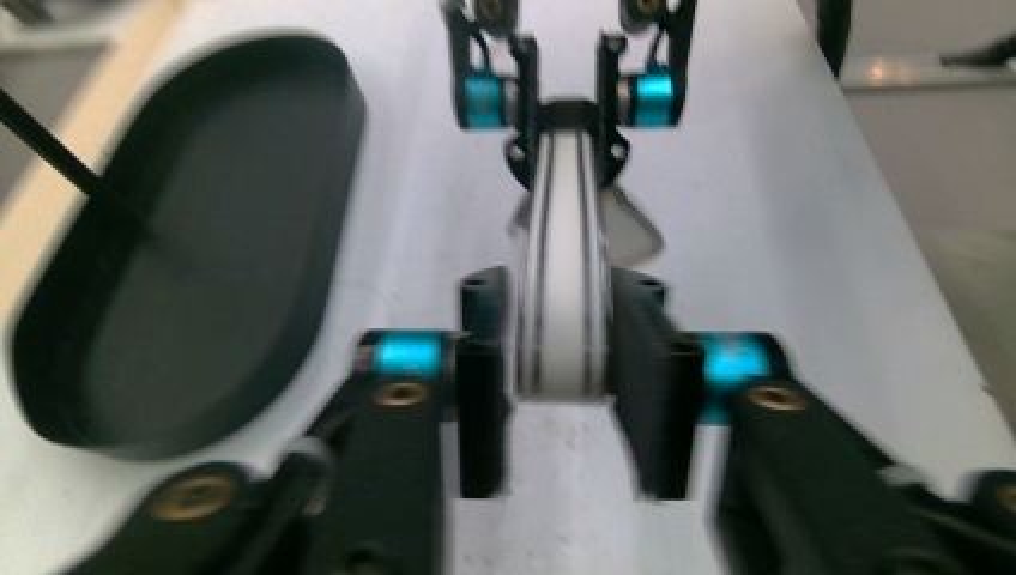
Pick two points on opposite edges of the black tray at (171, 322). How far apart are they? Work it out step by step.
Actual span ≈ 28.1 cm
Edges: (95, 450), (331, 47)
Span in the image = √((331 − 95)² + (450 − 47)²) = 467 px
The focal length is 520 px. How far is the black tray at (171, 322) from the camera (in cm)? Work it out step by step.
Distance from the camera = focal length × actual span / span in the image = 520 × 28.1 / 467 = 31.3 cm
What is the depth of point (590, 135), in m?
0.128
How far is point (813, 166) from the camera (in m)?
0.285
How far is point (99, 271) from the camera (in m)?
0.304
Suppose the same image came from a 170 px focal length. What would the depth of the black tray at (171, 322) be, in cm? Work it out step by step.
Distance from the camera = focal length × actual span / span in the image = 170 × 28.1 / 467 = 10.2 cm
